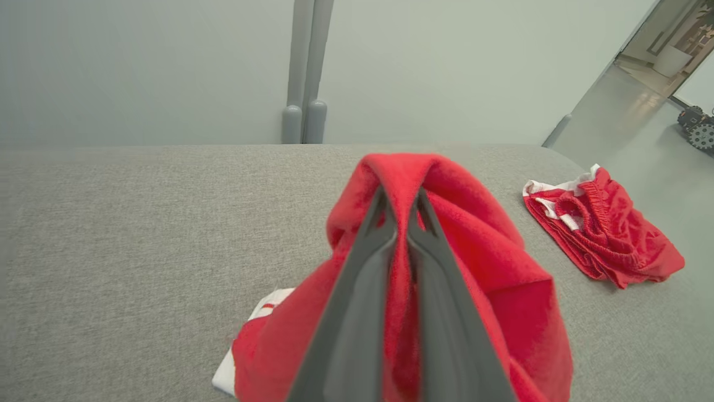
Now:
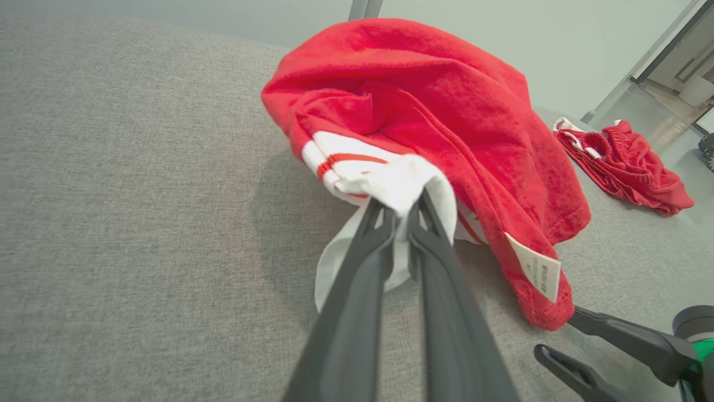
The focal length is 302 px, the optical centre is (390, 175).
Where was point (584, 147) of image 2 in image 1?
[558, 215]
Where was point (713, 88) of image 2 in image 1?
[686, 56]
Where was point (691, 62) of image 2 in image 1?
[661, 34]
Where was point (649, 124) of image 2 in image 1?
[624, 102]
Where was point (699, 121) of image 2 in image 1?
[676, 93]
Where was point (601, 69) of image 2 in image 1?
[573, 73]
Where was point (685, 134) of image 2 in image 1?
[663, 108]
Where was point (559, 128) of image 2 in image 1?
[530, 193]
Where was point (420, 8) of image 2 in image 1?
[371, 44]
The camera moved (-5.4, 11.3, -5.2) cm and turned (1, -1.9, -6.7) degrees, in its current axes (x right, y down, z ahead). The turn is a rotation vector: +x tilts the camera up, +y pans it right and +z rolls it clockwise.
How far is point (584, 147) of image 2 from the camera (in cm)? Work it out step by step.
Same point in image 1: (558, 215)
Lens distortion: small
Corrected for the turn = (558, 215) rotated by (-1, 1.9, 6.7) degrees = (566, 242)
Parallax in y = 242 - 147 = 95 px
Pixels from centre = 242 - 175 = 67 px
Depth = (focal length * move down - pixels from centre * move ahead) / parallax = (302 * 11.3 - 67 * (-5.2)) / 95 = (3412.6 - (-348.4)) / 95 = 3761 / 95 = 39.6 cm
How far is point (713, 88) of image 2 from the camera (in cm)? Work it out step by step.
Same point in image 1: (686, 56)
Lens distortion: too large to triangulate
Depth ~ 341.7 cm
